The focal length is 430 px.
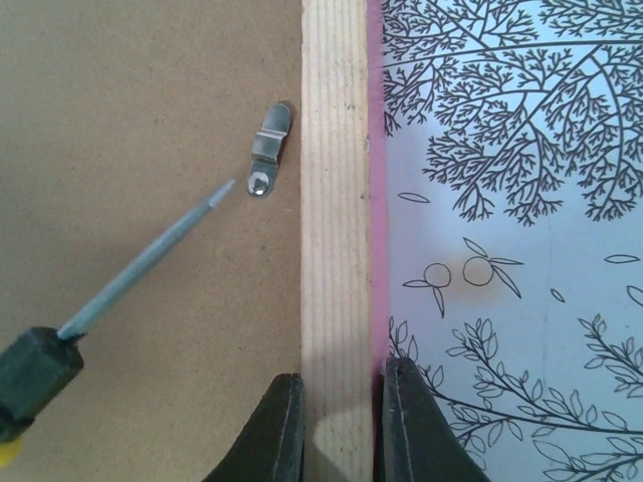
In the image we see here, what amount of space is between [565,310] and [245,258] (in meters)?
0.073

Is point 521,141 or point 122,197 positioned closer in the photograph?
point 521,141

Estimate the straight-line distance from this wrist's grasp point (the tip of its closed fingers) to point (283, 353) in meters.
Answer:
0.014

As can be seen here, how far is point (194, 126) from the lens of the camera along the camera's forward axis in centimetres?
11.7

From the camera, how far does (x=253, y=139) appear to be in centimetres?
11.1

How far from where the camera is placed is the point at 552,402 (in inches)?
3.57

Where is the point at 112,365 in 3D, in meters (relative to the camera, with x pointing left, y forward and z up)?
(0.058, 0.117, -0.034)

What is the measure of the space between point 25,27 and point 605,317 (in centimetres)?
18.7

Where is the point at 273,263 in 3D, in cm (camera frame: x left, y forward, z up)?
(1.2, 10.5, -0.6)

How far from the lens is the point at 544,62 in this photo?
0.100 m

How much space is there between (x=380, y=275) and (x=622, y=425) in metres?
0.057

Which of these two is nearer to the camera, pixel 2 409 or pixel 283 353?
pixel 2 409

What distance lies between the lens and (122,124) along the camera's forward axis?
0.125 m

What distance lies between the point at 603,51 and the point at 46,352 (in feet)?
0.433

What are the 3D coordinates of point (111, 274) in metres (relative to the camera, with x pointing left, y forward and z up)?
(0.059, 0.120, -0.010)

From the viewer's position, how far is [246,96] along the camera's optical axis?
11.3cm

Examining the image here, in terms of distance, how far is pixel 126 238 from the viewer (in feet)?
0.394

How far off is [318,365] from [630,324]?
0.064 metres

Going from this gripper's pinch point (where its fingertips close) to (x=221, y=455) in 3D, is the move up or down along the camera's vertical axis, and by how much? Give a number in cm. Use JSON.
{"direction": "down", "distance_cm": 1.8}

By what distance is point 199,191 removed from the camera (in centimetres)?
11.4

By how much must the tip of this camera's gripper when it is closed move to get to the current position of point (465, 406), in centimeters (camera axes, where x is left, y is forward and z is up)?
(-3.2, 0.1, -0.2)

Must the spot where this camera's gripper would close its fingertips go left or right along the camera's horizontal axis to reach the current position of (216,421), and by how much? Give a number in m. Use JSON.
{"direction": "left", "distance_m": 0.027}

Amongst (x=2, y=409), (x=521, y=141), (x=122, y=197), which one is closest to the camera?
(x=2, y=409)

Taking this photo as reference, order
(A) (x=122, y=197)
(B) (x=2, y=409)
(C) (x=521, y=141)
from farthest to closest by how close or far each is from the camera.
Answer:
(A) (x=122, y=197)
(C) (x=521, y=141)
(B) (x=2, y=409)

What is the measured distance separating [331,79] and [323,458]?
7.8cm

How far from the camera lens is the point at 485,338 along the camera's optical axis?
3.80 inches
